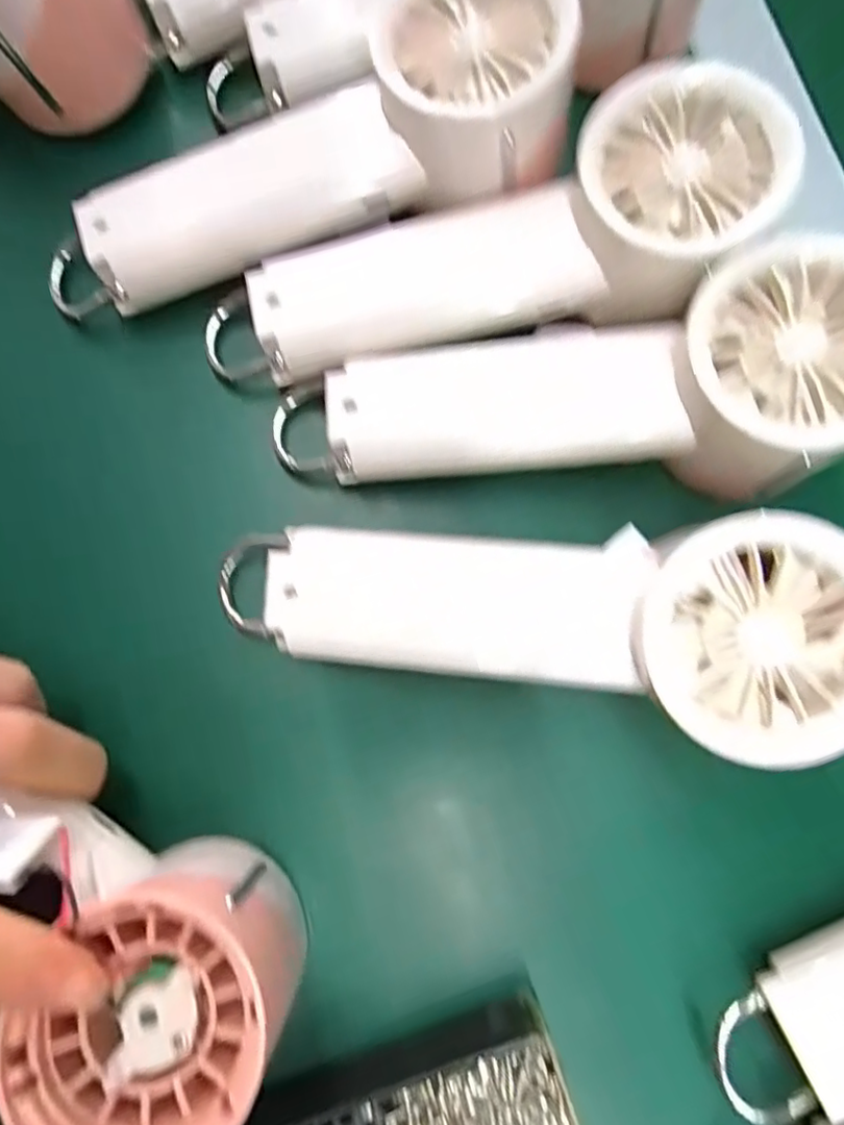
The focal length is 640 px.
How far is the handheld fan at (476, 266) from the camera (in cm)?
21.3
